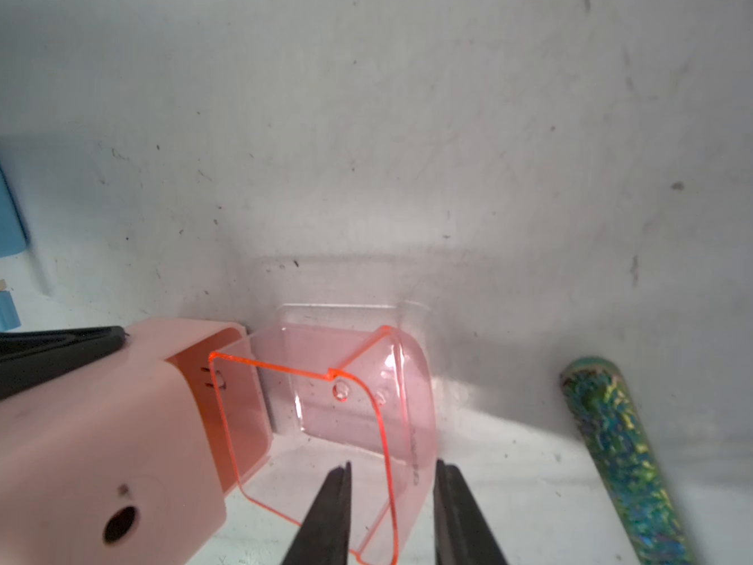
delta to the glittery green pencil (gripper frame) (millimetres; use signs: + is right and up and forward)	(57, 8, 2)
